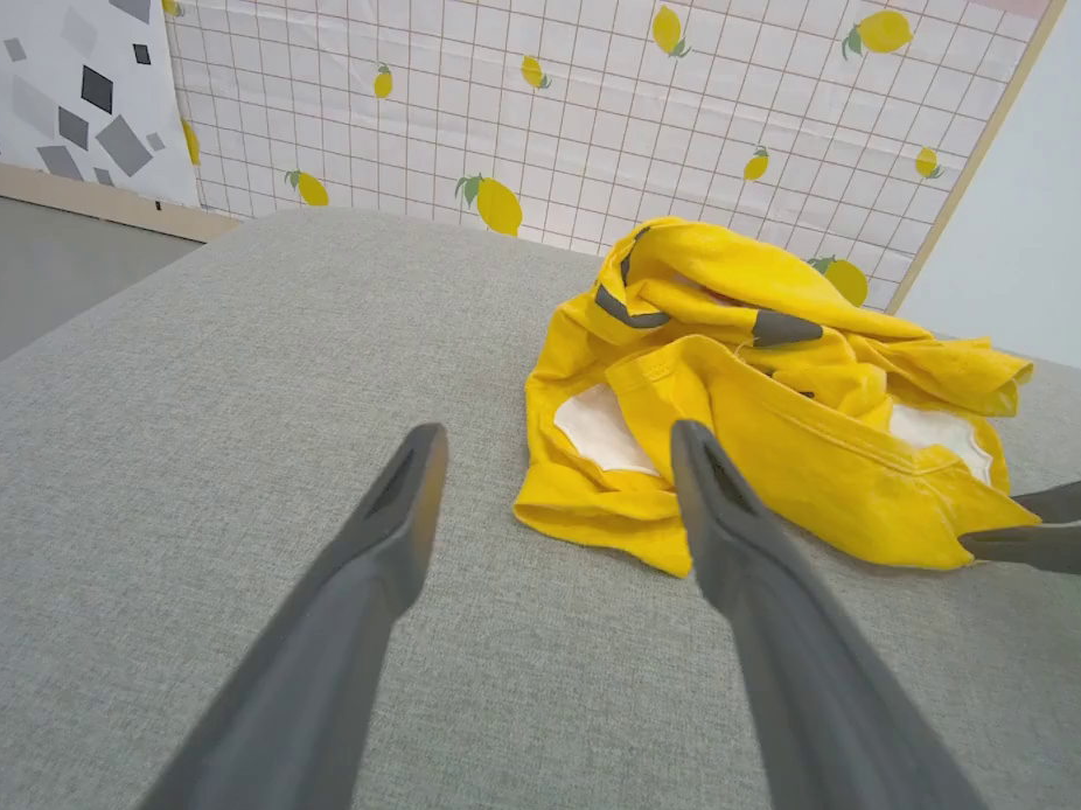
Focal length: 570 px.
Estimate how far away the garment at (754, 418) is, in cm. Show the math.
Actual span: about 20.8 cm
Edges: (541, 351), (1012, 500)
Apparent span = sqrt((1012 - 541)^2 + (500 - 351)^2) = 494 px
Depth = focal length * actual span / apparent span = 570 * 20.8 / 494 = 24.0 cm
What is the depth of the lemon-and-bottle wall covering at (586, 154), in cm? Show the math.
Actual span: about 122.3 cm
Edges: (197, 154), (969, 154)
Apparent span = 969 - 197 = 772 px
Depth = focal length * actual span / apparent span = 570 * 122.3 / 772 = 90.3 cm
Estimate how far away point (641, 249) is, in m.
0.231
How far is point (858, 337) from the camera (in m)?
0.268
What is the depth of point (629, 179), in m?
0.884
